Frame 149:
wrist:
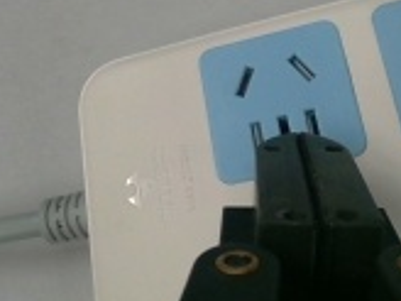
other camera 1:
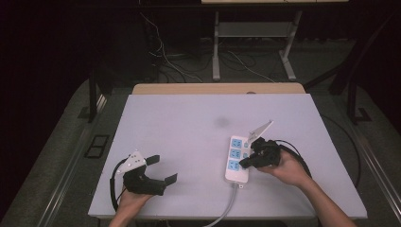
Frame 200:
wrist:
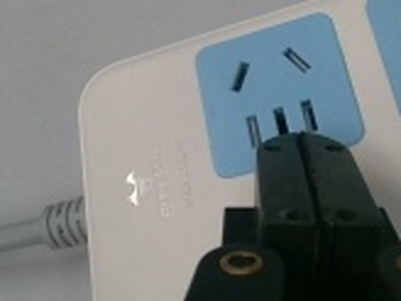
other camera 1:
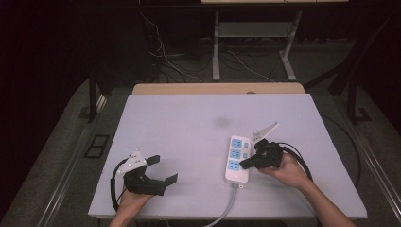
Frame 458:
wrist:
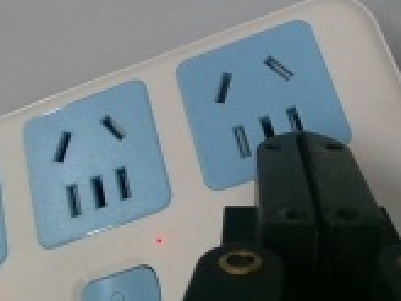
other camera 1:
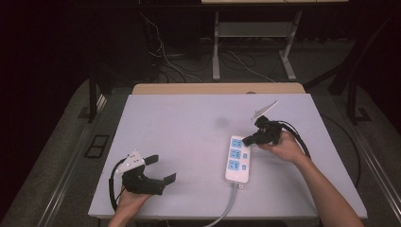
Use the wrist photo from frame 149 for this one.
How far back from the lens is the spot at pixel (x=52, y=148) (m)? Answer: Seen from the camera, the spot at pixel (x=52, y=148) lies at a depth of 0.171 m.
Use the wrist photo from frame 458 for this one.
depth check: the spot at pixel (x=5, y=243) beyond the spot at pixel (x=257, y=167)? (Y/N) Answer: Y
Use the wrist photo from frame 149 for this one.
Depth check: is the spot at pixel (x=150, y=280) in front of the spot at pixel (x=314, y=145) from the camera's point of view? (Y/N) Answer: N
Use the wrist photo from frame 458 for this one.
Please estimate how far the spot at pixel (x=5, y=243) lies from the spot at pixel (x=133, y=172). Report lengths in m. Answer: As the crow flies, the spot at pixel (x=5, y=243) to the spot at pixel (x=133, y=172) is 0.035 m.
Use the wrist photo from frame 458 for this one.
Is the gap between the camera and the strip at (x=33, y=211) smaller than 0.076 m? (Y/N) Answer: N
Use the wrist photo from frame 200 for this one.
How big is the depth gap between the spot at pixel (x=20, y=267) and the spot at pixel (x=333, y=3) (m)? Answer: Along the optical axis, the spot at pixel (x=20, y=267) is offset behind the spot at pixel (x=333, y=3) by 0.041 m.
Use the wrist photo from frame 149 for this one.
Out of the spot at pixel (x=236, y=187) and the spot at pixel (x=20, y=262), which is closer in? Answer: The nearer to the camera, of the spot at pixel (x=236, y=187) and the spot at pixel (x=20, y=262), is the spot at pixel (x=236, y=187).
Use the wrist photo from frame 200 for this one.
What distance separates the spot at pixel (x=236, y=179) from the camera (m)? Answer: The spot at pixel (x=236, y=179) sits 0.118 m from the camera.
